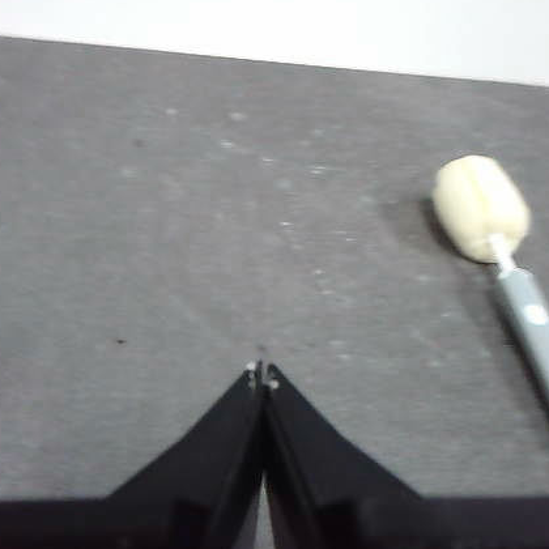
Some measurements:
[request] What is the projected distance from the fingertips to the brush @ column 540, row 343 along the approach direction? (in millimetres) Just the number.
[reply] 174
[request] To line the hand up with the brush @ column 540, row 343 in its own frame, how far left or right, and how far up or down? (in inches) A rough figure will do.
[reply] right: 6, then down: 3
